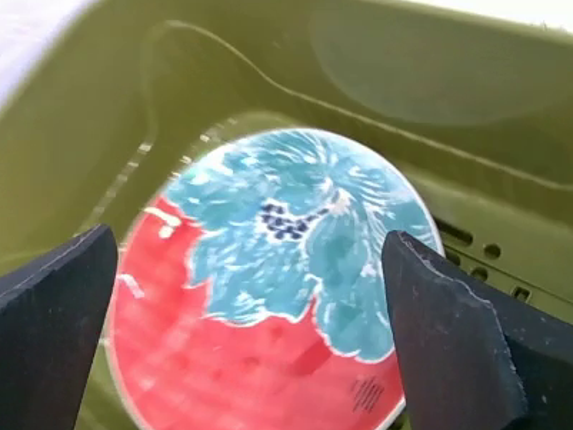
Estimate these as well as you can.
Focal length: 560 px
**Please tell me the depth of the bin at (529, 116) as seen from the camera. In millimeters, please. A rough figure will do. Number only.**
247

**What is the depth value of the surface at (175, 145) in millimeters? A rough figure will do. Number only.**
434

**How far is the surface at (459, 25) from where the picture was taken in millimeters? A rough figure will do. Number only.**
226

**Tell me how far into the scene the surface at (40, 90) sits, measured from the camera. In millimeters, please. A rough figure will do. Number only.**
348

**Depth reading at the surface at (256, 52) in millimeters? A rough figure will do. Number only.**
363

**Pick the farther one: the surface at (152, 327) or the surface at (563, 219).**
surface at (152, 327)

